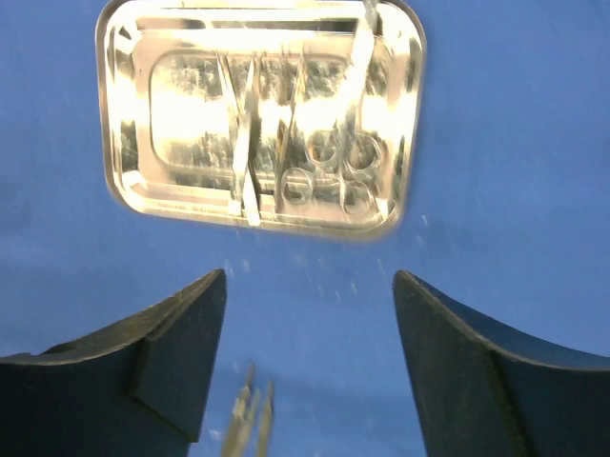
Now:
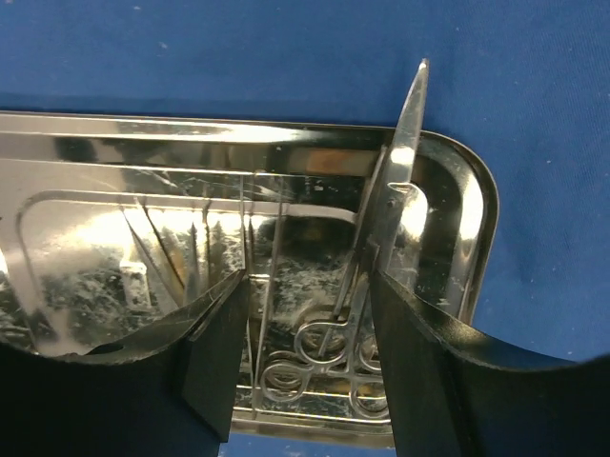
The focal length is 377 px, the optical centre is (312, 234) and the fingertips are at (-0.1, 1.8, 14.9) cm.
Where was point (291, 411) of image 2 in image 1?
[299, 214]
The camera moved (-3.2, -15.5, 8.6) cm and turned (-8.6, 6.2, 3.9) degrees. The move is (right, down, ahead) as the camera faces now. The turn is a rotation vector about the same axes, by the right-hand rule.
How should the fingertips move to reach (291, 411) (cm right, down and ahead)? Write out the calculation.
Match in image 1: (299, 214)
Lens distortion: small
Corrected for the turn = (299, 214) rotated by (8.6, -6.2, -3.9) degrees = (254, 158)
Shift in y = 158 − 411 = -253 px
Pixels from centre = 158 − 234 = -76 px
Depth = (focal length × move down − pixels from centre × move ahead) ÷ shift = (377 × (-15.5) − (-76) × 8.6) ÷ (-253) = (-5843.5 − (-653.6)) ÷ (-253) = -5189.9 ÷ (-253) = 20.5 cm
Right of the camera ≈ -1.2 cm
Down from the camera ≈ 9.8 cm
Offset = (right, down, depth) − fingertips = (-1.2, 9.8, 20.5) − (-0.1, 1.8, 14.9) = (-1.1, 8.0, 5.6) cm
Is that point where the fingertips would close? no
